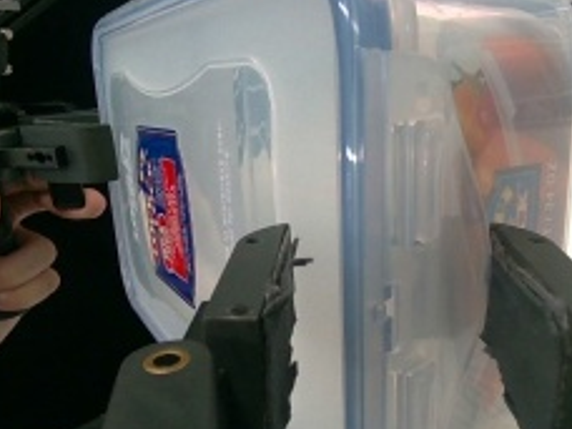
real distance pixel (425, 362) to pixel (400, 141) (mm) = 40
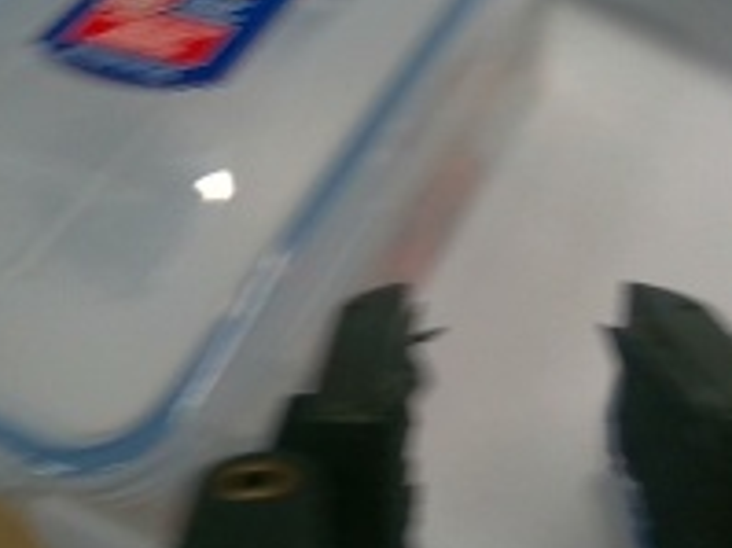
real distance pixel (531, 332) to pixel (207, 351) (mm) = 90
